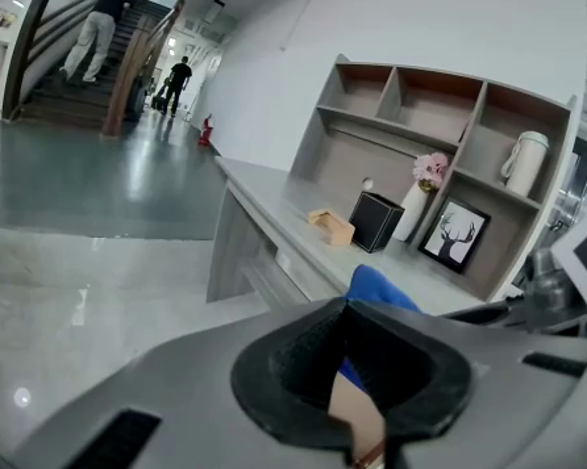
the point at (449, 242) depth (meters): 0.487
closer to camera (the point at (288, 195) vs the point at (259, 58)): point at (288, 195)
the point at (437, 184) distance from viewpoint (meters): 0.451
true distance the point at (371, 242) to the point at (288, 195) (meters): 0.304
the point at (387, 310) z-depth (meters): 0.089
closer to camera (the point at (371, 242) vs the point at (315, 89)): point at (371, 242)
